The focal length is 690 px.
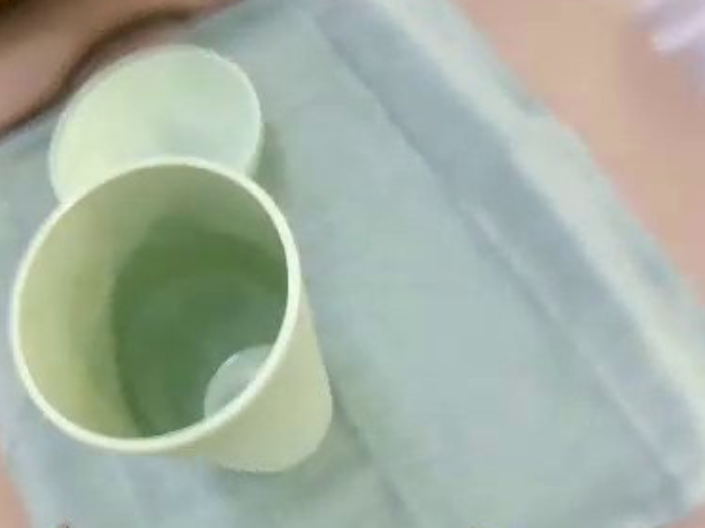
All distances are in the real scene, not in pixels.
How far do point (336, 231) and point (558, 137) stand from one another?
13.8cm

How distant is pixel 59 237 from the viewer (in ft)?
0.652

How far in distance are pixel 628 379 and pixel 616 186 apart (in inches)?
4.38

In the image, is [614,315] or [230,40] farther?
[230,40]

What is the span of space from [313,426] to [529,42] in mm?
272

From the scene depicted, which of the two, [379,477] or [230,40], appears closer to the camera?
[379,477]

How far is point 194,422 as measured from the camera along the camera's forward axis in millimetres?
320

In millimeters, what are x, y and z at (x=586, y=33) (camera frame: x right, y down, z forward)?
(149, -147, 402)

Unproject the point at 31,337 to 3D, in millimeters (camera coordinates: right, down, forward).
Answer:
(-96, 21, 189)

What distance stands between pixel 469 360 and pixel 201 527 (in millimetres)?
151

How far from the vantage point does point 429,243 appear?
34.8 cm

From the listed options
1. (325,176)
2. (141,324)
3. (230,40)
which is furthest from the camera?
(230,40)

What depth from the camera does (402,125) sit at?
37.5cm

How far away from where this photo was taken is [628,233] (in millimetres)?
347

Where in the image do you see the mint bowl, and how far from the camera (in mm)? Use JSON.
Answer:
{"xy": [158, 108], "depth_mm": 359}

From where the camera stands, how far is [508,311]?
330 mm

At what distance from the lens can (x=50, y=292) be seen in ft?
0.663

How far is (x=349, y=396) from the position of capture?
0.322m
